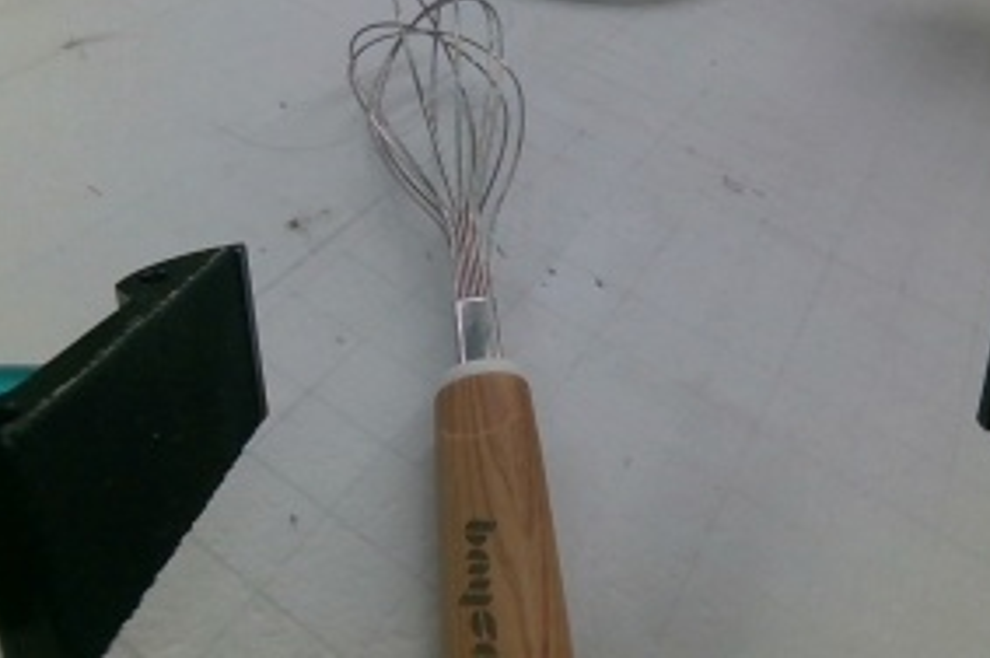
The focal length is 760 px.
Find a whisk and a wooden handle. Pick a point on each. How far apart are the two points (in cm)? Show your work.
Whisk: pixel (435, 82), depth ≈ 28.5 cm
Wooden handle: pixel (501, 568), depth ≈ 13.8 cm
Offset across the image ≈ 12.3 cm
Depth offset = 28.5 − 13.8 = 14.7 cm
Straight-line distance = √(offset across the image² + depth offset²) = √(12.3² + 14.7²) = 19.2 cm
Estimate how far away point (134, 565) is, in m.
0.067
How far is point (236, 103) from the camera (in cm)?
25.5
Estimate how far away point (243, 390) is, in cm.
8.5
